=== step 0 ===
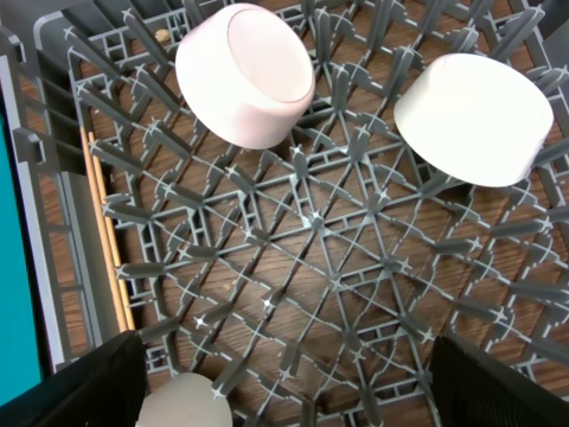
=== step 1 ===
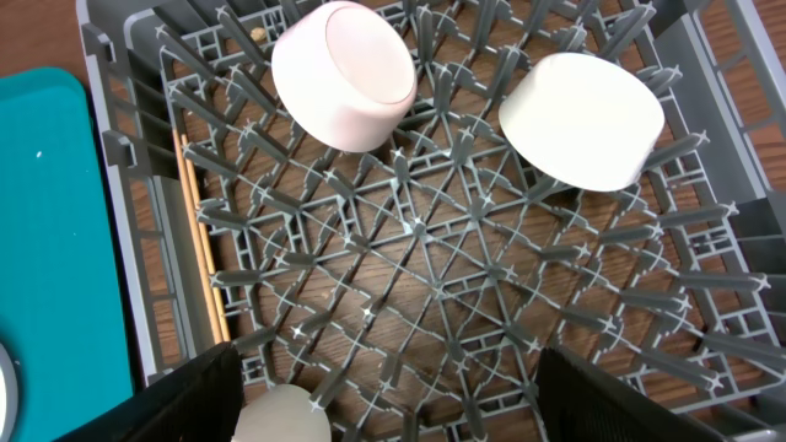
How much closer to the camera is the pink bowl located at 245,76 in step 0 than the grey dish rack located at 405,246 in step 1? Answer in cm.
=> 9.4 centimetres
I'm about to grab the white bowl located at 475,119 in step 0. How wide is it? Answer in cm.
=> 10.4 centimetres
